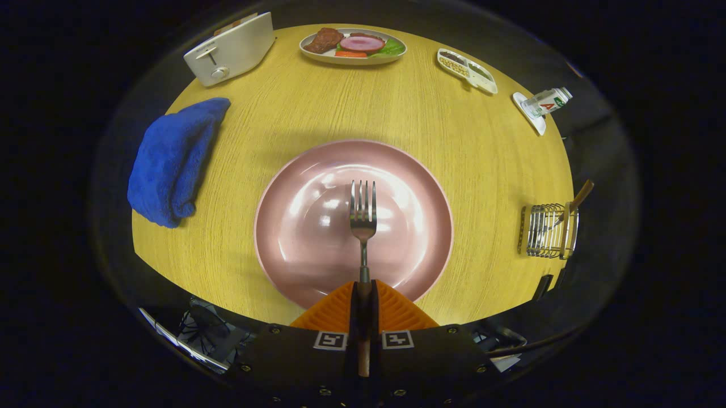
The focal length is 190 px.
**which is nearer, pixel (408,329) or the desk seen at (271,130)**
Pixel (408,329) sits closer.

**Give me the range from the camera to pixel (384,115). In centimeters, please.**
Approximately 21.7 centimeters.

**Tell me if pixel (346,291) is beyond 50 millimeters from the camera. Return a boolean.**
true

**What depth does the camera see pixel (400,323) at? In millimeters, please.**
I'd estimate 80 millimeters.

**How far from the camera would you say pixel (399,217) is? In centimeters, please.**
20.0 centimeters.

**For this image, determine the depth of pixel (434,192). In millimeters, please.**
It's roughly 199 millimeters from the lens.

